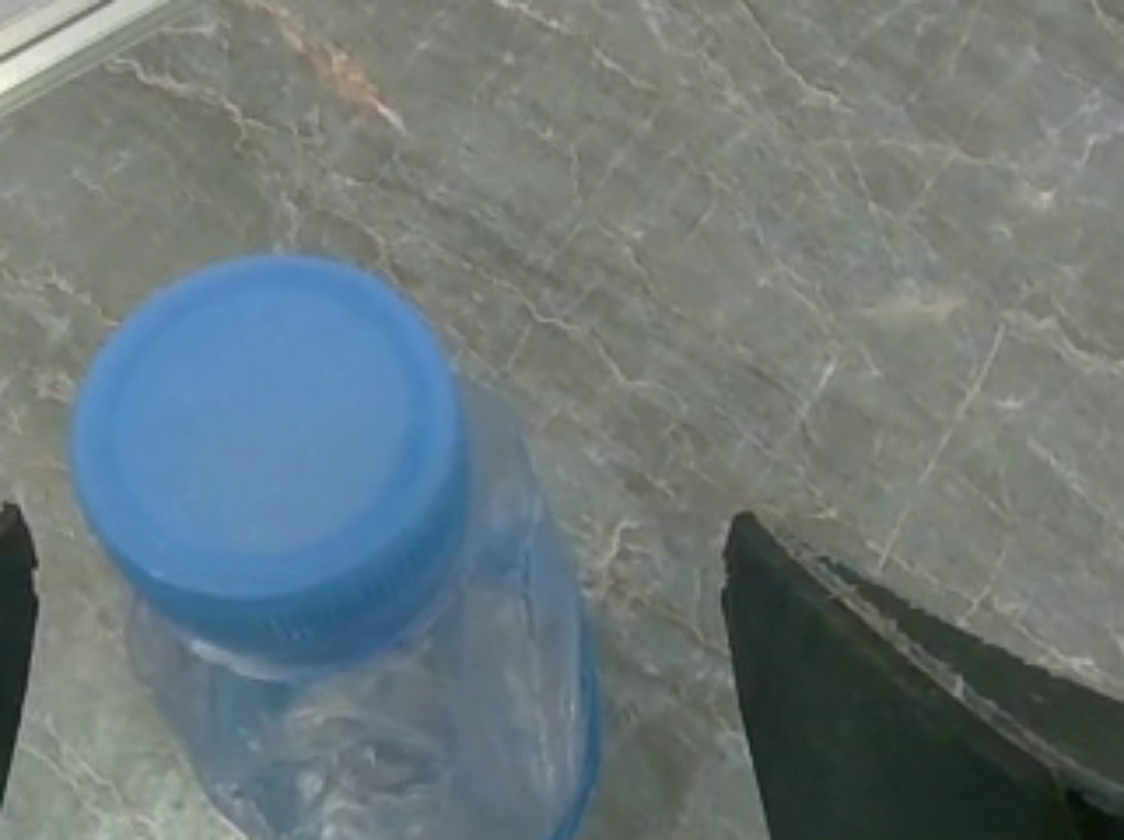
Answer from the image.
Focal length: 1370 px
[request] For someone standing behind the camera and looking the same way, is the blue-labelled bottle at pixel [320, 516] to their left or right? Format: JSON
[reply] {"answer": "left"}
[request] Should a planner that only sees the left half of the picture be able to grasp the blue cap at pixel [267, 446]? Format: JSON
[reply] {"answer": "yes"}
